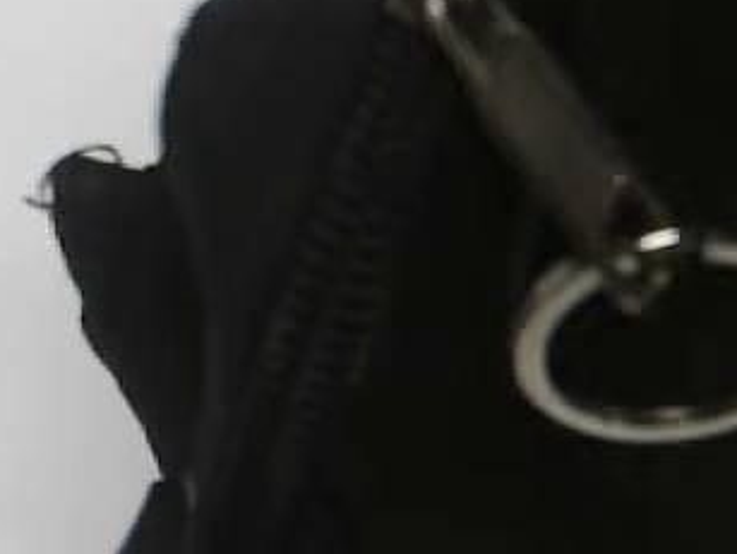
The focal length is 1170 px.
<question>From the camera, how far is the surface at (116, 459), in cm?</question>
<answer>I'd say 29.1 cm.</answer>
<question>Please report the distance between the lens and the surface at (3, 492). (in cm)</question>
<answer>It's roughly 29.2 cm from the lens.</answer>
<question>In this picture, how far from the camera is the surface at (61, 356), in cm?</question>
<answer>It's roughly 31.2 cm from the lens.</answer>
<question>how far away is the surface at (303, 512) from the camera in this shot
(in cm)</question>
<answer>I'd estimate 9.7 cm.</answer>
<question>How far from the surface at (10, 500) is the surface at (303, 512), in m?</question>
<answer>I'd say 0.214 m.</answer>
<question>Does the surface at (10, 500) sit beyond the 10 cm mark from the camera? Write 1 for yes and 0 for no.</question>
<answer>1</answer>
